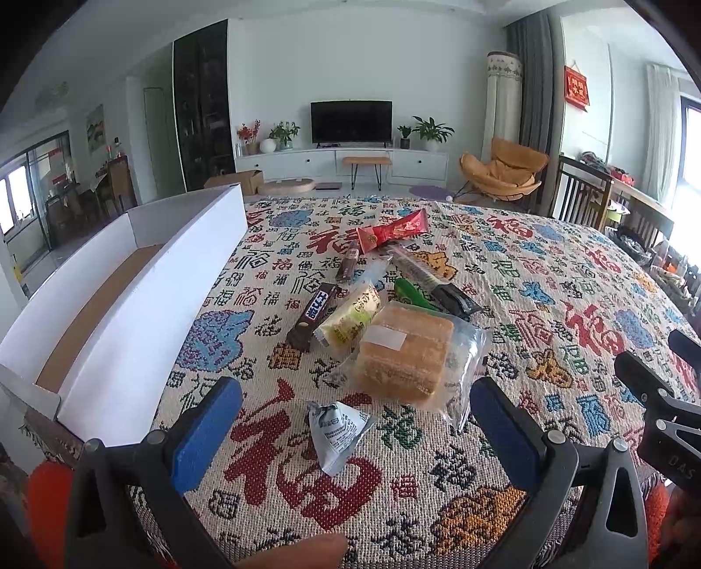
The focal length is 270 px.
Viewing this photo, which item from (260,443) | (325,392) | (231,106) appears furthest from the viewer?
(231,106)

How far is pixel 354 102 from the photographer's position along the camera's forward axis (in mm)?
2216

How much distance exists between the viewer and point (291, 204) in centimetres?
60.5

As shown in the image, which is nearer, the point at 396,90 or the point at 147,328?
the point at 147,328

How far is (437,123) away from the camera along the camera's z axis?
227.9cm

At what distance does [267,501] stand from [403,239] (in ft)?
1.342

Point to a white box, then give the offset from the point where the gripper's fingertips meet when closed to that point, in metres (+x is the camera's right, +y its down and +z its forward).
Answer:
(144,280), offset (-0.186, -0.053, 0.056)

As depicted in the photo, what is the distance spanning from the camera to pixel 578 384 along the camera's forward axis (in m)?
0.201

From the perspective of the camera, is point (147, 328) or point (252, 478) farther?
point (147, 328)

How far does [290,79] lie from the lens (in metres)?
2.075

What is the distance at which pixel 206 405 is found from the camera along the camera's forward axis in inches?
3.00

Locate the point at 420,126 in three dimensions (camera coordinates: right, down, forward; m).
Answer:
(0.682, -1.808, 2.313)

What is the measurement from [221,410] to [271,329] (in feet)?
0.662

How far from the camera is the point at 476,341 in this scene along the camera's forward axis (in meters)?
0.217

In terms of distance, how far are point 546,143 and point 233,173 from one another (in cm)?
309.7

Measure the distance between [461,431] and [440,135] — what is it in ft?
9.594

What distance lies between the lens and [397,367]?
0.188 metres

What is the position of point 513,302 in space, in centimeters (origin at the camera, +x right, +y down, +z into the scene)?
(21.0, 0.2, 31.3)
